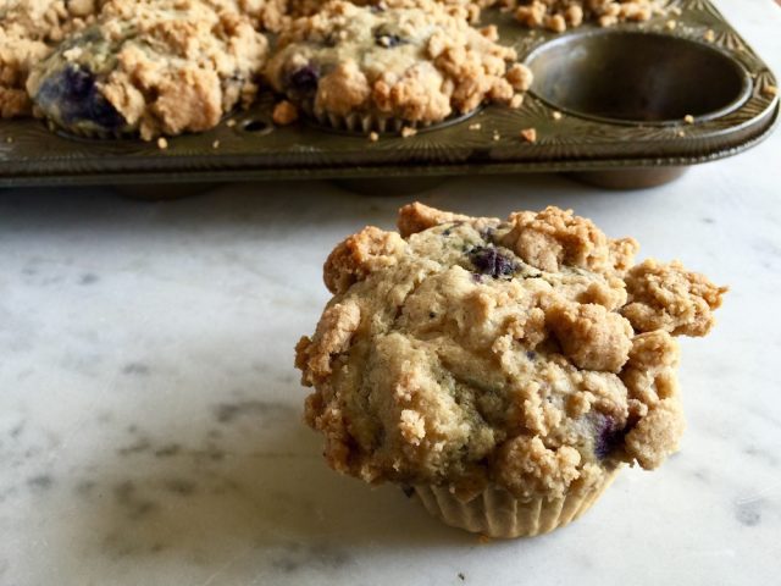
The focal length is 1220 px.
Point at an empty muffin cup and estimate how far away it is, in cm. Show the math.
Location: (638, 77)
Edge pixels: (526, 62), (751, 87)
Size in pixels = sqrt((751 - 526)^2 + (87 - 62)^2) = 226 px
Real size: about 7.4 cm
Depth = focal length * real size / size in pixels = 1220 * 7.4 / 226 = 39.9 cm
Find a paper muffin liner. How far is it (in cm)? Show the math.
Location: (509, 510)
Edge pixels: (428, 510), (597, 498)
Size in pixels = sqrt((597 - 428)^2 + (510 - 498)^2) = 169 px
Real size: about 3.6 cm
Depth = focal length * real size / size in pixels = 1220 * 3.6 / 169 = 26.0 cm
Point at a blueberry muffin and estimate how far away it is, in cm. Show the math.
Location: (500, 361)
Edge pixels: (303, 369), (709, 329)
Size in pixels = sqrt((709 - 303)^2 + (369 - 329)^2) = 408 px
Real size: about 8.4 cm
Depth = focal length * real size / size in pixels = 1220 * 8.4 / 408 = 25.1 cm
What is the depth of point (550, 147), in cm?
34.0
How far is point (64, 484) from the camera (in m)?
0.285
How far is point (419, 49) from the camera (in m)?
0.356
